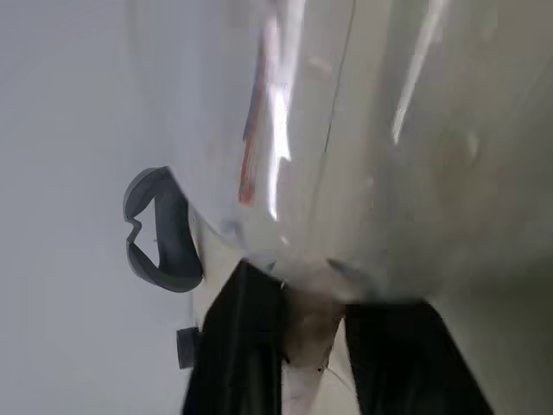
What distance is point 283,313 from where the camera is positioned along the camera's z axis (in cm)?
7.2

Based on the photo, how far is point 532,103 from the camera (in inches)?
3.24

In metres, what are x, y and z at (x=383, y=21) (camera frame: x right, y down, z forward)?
(0.031, -0.052, 0.094)

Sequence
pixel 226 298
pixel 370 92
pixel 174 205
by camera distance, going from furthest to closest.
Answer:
pixel 174 205
pixel 370 92
pixel 226 298

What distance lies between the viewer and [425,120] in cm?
9.1

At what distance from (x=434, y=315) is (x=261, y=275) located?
3.5 cm

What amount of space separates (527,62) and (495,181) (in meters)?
0.029

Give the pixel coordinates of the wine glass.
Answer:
(363, 147)

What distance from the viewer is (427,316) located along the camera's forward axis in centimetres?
6.6

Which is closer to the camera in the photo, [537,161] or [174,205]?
[537,161]

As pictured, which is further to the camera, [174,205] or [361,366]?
[174,205]

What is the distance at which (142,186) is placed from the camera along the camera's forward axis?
0.423 m

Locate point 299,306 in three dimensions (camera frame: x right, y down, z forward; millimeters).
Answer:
(6, 21, 72)

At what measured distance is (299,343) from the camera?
75 mm

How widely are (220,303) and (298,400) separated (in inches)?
1.48

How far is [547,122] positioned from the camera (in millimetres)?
82

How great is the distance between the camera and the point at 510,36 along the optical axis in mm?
81
